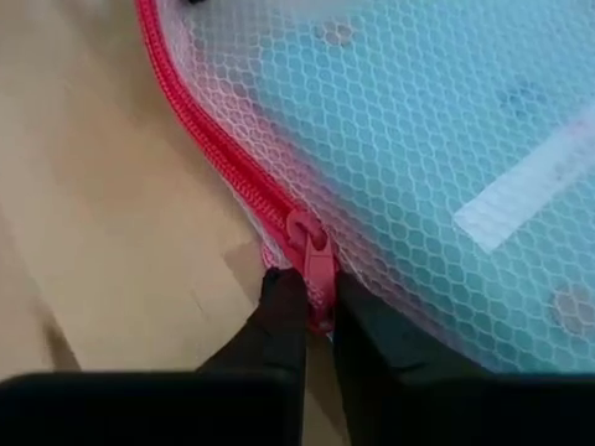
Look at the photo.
> Depth to the point at column 299, row 98, please. (Unit: cm)
approx. 12.1 cm
> Length of the straight line joining the point at column 213, row 311 and the point at column 136, row 170 in cm?
approx. 4.8 cm
> What's the depth of the point at column 553, row 263 in this frame in cm?
approx. 11.1 cm
> Depth to the point at column 118, row 155, please. (Unit: cm)
approx. 11.7 cm
> how far apart the point at column 118, row 155 and the point at column 141, row 71
(Unit: cm)
approx. 3.2 cm
> how far between the point at column 299, row 98 and the point at column 553, row 263
(Unit: cm)
approx. 8.5 cm
